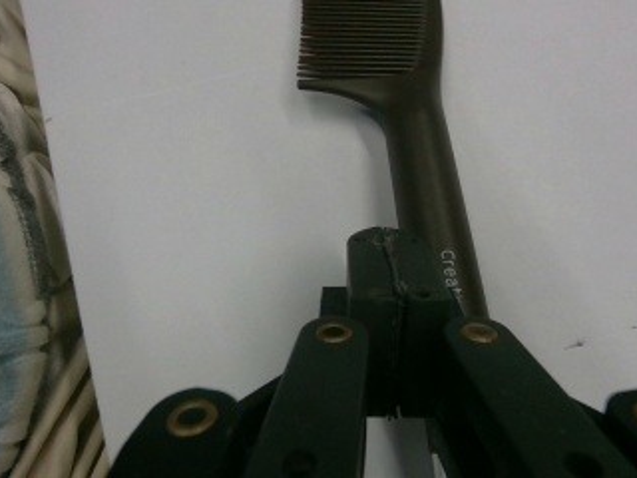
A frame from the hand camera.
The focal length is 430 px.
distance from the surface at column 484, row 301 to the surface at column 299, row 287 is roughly 51 millimetres
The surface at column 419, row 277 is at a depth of 78 millimetres.
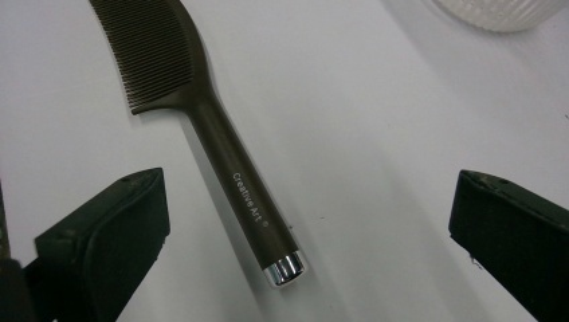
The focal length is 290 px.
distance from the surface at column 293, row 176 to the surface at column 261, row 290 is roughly 60 millimetres
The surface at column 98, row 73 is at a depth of 172 millimetres.
